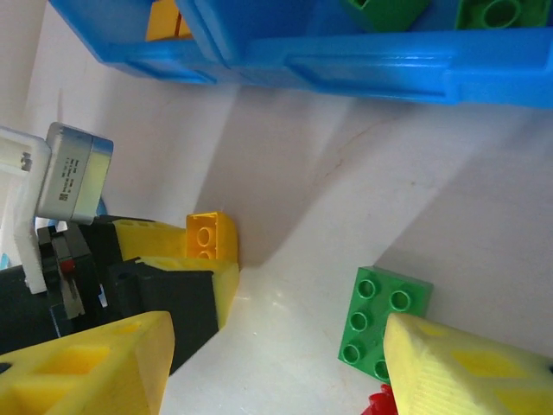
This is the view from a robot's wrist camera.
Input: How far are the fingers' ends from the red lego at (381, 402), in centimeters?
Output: 8.5 cm from the fingertips.
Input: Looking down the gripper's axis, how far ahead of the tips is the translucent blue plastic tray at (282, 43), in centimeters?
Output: Still 10.9 cm.
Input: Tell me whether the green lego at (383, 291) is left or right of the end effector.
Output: That's right.
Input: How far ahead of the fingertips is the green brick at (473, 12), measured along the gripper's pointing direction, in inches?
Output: About 3.8 in along the axis.
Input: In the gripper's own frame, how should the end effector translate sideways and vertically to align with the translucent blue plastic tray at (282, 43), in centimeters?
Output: It's 0.1 cm to the right and 7.0 cm up.
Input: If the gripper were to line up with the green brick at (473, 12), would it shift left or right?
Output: Right!
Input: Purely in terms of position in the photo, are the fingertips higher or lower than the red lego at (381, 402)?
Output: The fingertips are higher in the photo.
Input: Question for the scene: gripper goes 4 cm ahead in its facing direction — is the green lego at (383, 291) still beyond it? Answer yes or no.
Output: Yes.
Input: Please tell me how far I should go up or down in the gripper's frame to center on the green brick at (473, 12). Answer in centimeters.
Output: The up/down move of the end effector in its own frame that lines it up with the green brick at (473, 12) is 8.2 cm up.
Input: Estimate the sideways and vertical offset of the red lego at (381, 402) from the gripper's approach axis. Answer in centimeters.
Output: The alignment correction needed for the red lego at (381, 402) in the gripper frame is 4.5 cm to the right and 6.9 cm down.
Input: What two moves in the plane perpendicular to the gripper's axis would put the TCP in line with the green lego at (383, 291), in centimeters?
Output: The sideways and vertical offset from the gripper's axis to the green lego at (383, 291) is 4.8 cm to the right and 3.4 cm down.
